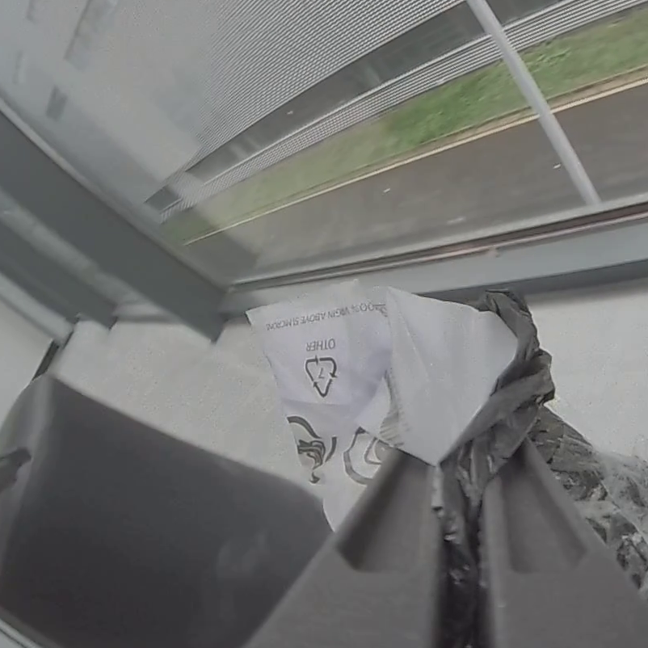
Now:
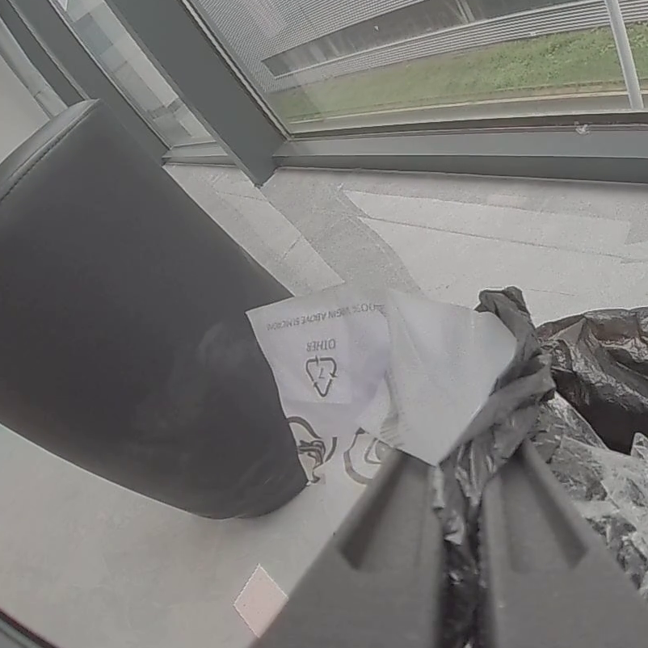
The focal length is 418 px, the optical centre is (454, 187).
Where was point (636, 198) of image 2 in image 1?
[557, 307]
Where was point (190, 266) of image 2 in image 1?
[182, 507]
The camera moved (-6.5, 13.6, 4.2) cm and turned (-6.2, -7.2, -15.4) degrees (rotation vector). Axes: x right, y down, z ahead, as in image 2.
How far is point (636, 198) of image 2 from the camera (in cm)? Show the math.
Same point in image 1: (557, 307)
Lens distortion: too large to triangulate
Depth by eye: about 52.2 cm
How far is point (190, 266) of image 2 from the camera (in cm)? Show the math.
Same point in image 1: (182, 507)
Lens distortion: too large to triangulate
Depth by eye: about 33.4 cm
